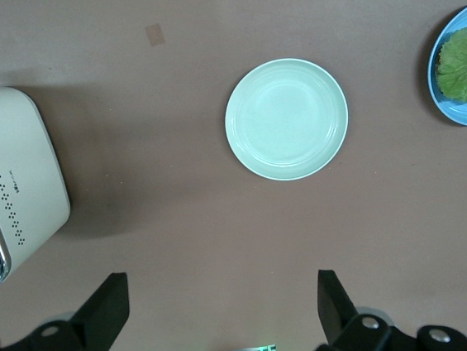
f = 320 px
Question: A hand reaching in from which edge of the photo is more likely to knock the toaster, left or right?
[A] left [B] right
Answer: [A] left

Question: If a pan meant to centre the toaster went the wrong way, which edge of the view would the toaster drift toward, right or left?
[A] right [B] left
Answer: [B] left

